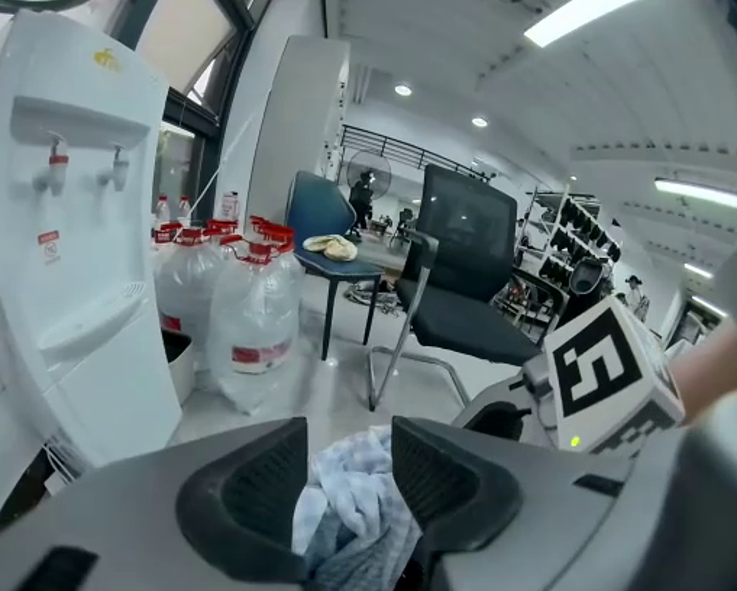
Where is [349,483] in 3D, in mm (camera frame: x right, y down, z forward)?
(-14, 175, 164)

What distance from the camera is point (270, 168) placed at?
1.22 meters

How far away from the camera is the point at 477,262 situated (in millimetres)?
896

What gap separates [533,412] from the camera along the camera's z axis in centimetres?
14.3

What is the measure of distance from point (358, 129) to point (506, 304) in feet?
19.84

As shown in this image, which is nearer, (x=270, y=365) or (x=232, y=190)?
(x=270, y=365)

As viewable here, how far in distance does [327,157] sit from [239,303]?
151.5 centimetres

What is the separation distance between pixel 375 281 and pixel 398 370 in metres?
0.46

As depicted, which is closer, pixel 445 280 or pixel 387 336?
pixel 445 280

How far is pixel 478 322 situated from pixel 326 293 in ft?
4.29

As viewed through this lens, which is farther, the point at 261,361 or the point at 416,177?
the point at 416,177

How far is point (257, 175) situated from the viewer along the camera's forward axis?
1219 millimetres

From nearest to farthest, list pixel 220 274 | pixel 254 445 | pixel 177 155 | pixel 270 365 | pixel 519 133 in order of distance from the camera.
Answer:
pixel 254 445
pixel 220 274
pixel 270 365
pixel 177 155
pixel 519 133

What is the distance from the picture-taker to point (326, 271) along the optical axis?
850mm

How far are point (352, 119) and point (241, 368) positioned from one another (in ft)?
24.46

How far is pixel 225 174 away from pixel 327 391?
1445 millimetres

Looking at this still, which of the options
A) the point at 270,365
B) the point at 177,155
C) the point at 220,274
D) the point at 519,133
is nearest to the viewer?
the point at 220,274

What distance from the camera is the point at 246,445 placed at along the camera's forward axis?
0.06 metres

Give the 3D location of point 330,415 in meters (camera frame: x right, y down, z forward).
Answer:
(-0.125, 0.413, 0.685)

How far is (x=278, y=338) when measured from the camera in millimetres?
573

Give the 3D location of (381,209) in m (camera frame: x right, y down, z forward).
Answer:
(0.385, -2.411, 5.958)

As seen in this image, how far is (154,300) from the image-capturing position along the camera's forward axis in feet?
1.08

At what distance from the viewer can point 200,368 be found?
0.60 metres
